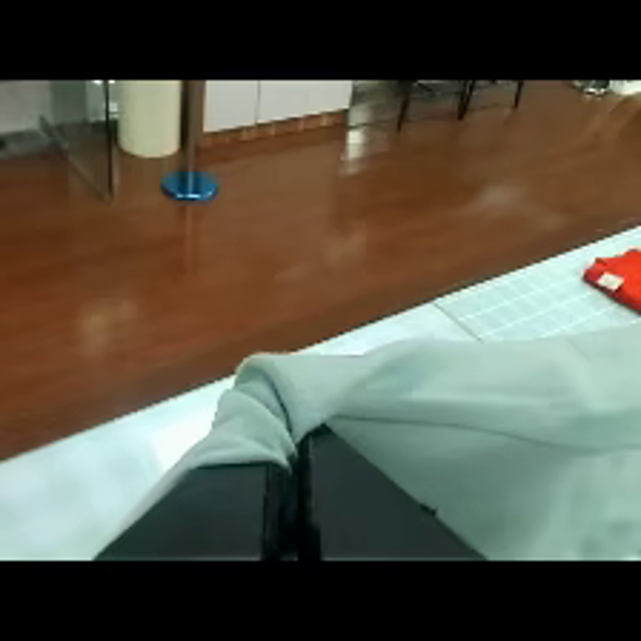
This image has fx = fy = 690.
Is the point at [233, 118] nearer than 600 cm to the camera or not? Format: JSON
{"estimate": true}
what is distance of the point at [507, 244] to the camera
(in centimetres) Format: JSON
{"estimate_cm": 260.3}
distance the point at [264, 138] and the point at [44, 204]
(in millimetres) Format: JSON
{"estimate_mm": 1037}
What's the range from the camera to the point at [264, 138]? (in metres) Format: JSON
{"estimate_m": 2.988}
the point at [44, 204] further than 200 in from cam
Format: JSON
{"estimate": false}
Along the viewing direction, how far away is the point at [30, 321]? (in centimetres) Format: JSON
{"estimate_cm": 192.2}
